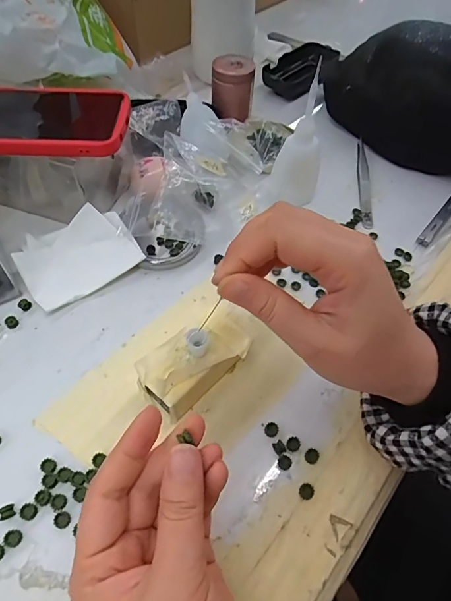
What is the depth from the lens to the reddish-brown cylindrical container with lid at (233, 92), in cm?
43.7
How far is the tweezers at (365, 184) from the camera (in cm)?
41.1
